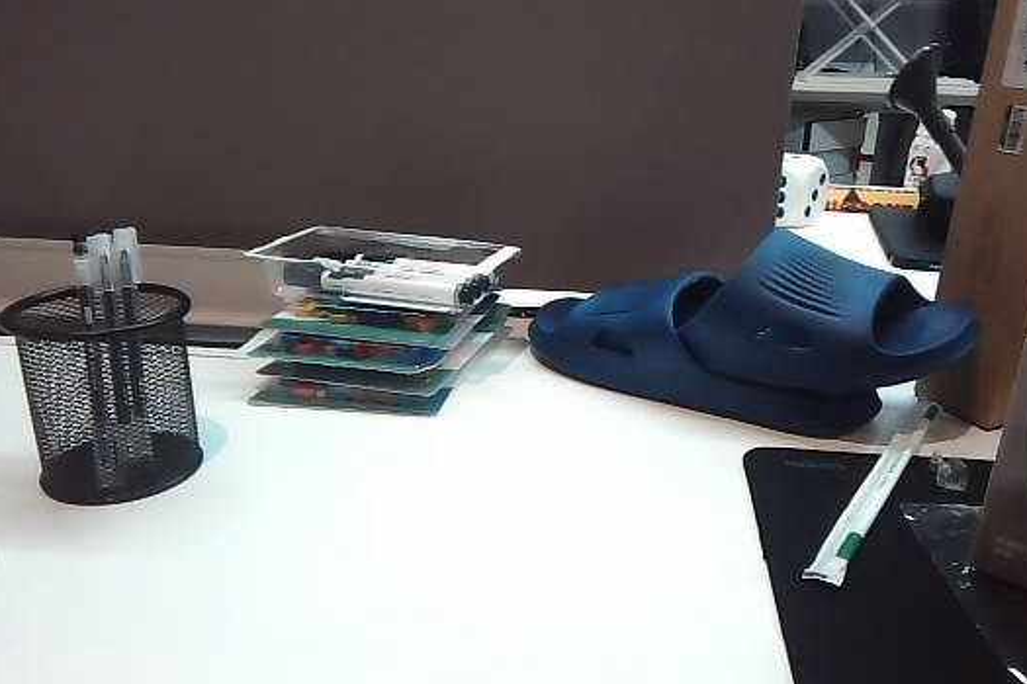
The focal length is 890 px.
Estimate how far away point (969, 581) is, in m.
0.43
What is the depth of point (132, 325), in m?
0.46
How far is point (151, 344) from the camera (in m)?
0.47
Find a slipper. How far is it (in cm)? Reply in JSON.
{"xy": [804, 315], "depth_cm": 56.5}
